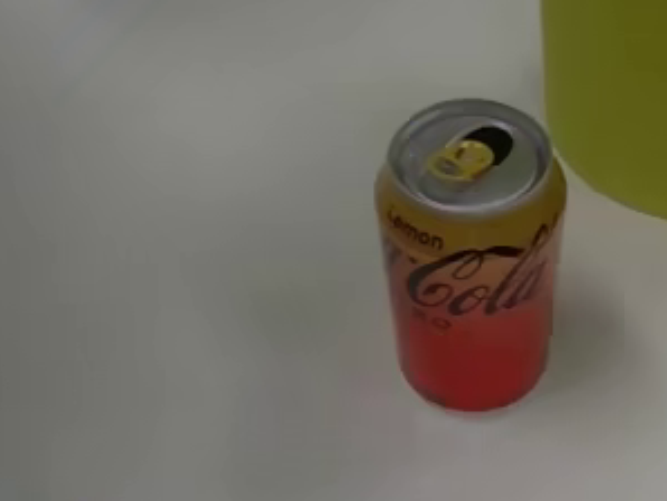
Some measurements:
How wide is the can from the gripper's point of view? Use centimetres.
About 6.0 cm
